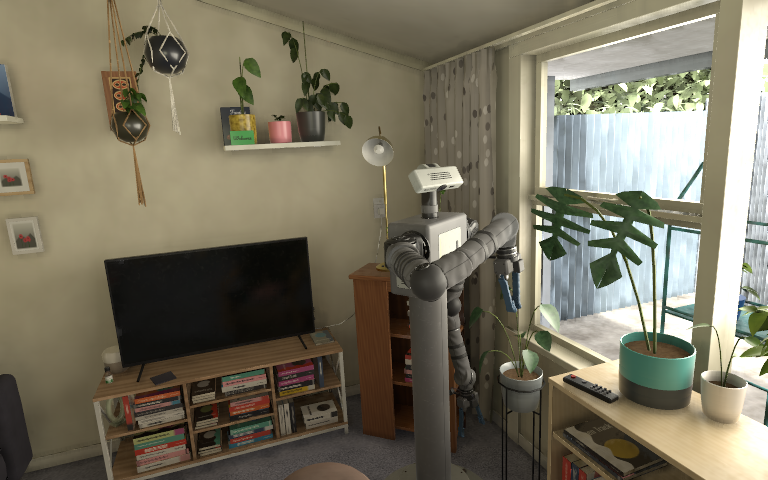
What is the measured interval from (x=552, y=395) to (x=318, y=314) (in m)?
1.64

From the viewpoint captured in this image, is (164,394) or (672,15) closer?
(672,15)

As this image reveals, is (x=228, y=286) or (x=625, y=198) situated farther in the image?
(x=228, y=286)

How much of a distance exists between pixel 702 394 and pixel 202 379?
205.3cm

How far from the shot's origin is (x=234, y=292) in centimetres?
244.7

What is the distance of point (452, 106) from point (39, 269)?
2.27 meters

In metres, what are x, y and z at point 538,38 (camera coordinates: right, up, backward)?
(0.647, 0.844, -1.957)

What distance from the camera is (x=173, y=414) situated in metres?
2.30

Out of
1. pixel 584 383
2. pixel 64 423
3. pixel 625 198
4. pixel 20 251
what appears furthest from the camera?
pixel 64 423

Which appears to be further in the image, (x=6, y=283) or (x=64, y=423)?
(x=64, y=423)

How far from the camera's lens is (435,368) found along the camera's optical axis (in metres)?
1.83

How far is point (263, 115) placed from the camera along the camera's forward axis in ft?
8.40

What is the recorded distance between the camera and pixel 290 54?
2468 mm

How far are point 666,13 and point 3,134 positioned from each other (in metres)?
2.76

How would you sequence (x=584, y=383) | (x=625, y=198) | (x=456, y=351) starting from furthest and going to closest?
(x=456, y=351) > (x=584, y=383) > (x=625, y=198)

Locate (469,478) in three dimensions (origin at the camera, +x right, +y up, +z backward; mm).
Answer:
(397, -1108, -2169)

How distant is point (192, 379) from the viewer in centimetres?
227.8

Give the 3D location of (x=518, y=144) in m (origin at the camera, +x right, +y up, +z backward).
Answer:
(0.623, 0.442, -2.163)

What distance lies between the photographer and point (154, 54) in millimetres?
2109

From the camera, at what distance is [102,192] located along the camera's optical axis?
92.64 inches

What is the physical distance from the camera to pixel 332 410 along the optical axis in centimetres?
260.6

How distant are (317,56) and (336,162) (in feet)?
1.95

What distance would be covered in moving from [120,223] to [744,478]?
8.636 ft
